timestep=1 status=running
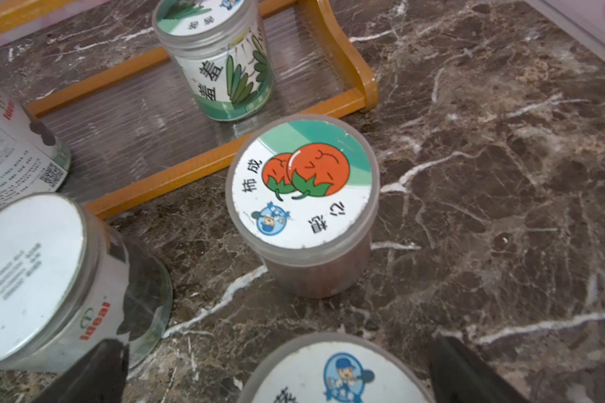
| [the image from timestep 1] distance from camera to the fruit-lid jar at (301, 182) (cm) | 17 |
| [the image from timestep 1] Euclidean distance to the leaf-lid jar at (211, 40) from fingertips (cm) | 21 |
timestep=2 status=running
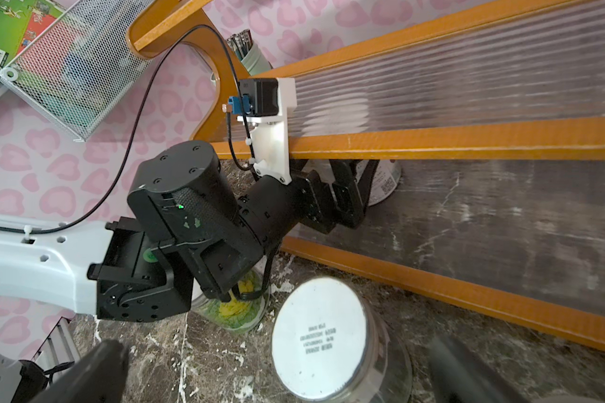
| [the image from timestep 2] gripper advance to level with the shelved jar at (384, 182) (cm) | 30 |
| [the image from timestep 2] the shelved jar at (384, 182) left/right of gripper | right |
